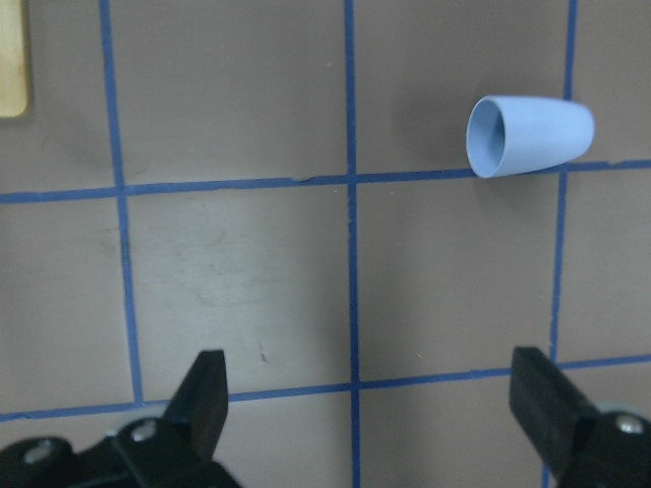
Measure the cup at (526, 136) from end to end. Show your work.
Actual size ≈ 12.3 cm
Endpoints: (466, 136), (593, 136)
Apparent size = 593 − 466 = 127 px
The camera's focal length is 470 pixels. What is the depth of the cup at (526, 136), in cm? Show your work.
Distance from the camera = focal length × actual size / apparent size = 470 × 12.3 / 127 = 45.5 cm
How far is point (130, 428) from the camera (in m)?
0.100
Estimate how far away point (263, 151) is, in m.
0.458
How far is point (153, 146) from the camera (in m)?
0.435
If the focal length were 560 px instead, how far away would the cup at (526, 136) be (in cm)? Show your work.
Distance from the camera = focal length × actual size / apparent size = 560 × 12.3 / 127 = 54.2 cm
